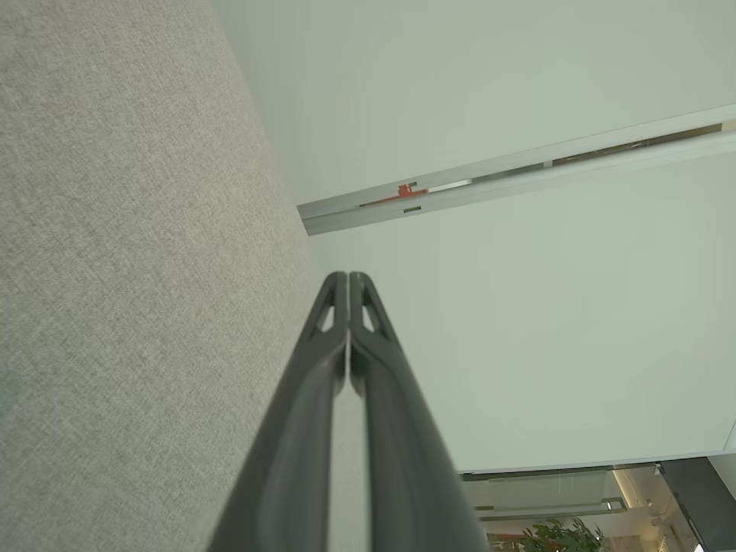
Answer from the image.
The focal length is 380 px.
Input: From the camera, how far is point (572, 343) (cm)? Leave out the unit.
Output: 94.2
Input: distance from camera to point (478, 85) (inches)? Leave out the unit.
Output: 24.7
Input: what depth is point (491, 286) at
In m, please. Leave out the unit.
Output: 0.860
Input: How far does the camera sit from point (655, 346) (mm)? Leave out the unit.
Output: 930
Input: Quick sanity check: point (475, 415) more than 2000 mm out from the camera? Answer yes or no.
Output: No
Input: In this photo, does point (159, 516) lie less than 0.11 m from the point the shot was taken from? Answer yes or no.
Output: No
